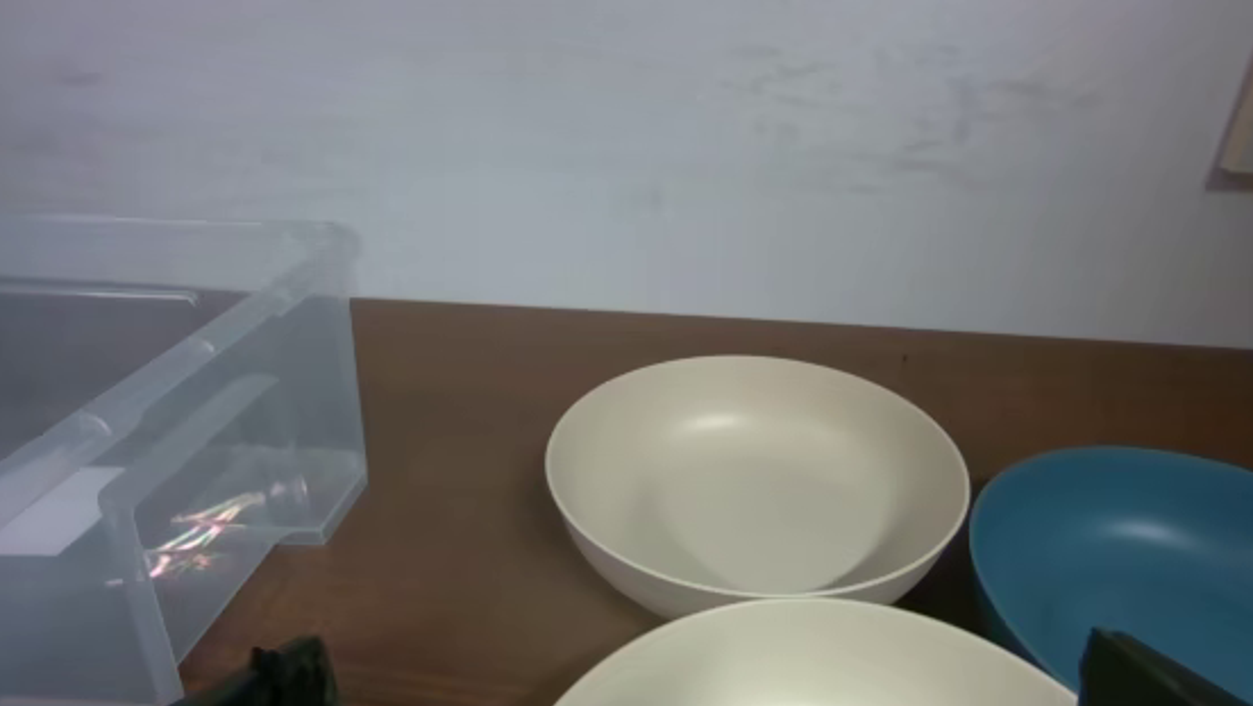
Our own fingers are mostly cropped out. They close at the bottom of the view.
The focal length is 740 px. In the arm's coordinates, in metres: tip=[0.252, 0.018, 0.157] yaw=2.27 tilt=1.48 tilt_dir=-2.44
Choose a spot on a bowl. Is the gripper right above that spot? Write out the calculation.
Bowl: pixel (754, 477)
Where the gripper would land: below the picture
Error right in the picture ≈ 0.039 m
Error up in the picture ≈ 0.281 m
Picture right, in the arm's axes = (cos(yaw), sin(yaw)) = (cos(2.27), sin(2.27)) = (-0.644, 0.765)
Picture up, in the arm's axes = (-sin(yaw), cos(yaw)) = (-0.765, -0.644)
Move = error right × picture right + error up × picture up = 0.039 × (-0.644, 0.765) + 0.281 × (-0.765, -0.644) = (-0.240, -0.151) m
Target = tip + move = (0.252, 0.018) + (-0.240, -0.151) = (0.012, -0.133) m
Length of the move = √((-0.240)² + (-0.151)²) = 0.284 m
Lined up (within 0.02 m)? 0.284 ≥ 0.02, so no
